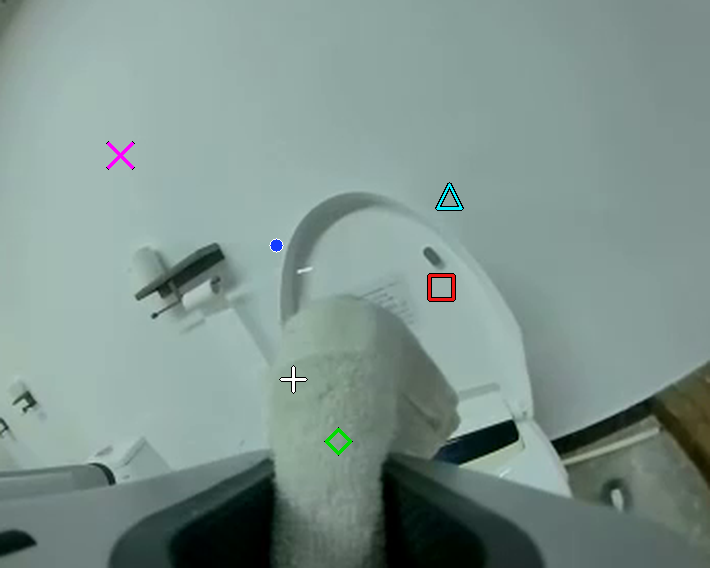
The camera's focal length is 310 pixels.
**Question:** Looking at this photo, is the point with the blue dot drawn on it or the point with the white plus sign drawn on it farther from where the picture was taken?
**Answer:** the point with the blue dot drawn on it

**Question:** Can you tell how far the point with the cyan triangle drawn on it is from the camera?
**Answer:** 68.8 centimetres

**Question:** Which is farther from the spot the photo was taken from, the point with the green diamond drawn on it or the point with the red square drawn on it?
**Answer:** the point with the red square drawn on it

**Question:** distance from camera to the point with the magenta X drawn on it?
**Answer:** 75.1 centimetres

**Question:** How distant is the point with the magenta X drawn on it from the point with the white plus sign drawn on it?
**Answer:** 102.8 centimetres

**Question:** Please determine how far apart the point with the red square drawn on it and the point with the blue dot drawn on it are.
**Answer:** 42.3 centimetres

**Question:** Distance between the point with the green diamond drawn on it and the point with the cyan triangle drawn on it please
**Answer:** 68.8 centimetres

